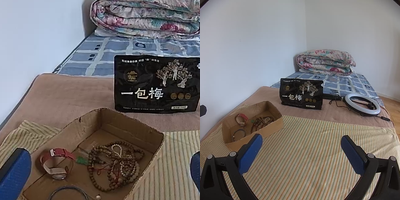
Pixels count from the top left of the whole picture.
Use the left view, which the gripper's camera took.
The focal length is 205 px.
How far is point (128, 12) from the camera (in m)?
1.158
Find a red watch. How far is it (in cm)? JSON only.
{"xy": [57, 162], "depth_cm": 37.7}
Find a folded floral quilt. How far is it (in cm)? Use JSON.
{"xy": [149, 12], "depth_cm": 114.7}
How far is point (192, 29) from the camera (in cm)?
116.0
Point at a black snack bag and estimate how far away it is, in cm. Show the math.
Pixel: (157, 84)
Opposite edges: (157, 113), (157, 56)
Apparent span = 113 - 56 = 57 px
True span ≈ 15.0 cm
Depth = focal length × true span / apparent span = 205 × 15.0 / 57 = 53.9 cm
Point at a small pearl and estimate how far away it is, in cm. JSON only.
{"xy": [97, 197], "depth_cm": 31.6}
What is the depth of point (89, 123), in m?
0.444
